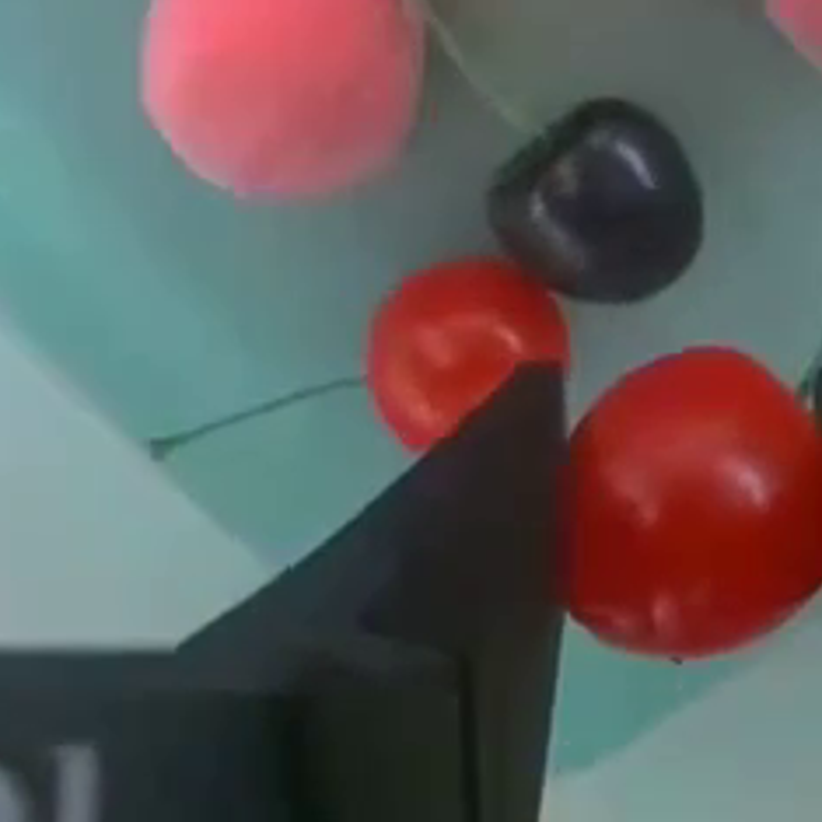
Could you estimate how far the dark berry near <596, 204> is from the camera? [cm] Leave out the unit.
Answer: 13.4
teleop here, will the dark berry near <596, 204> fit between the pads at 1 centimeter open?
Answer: No
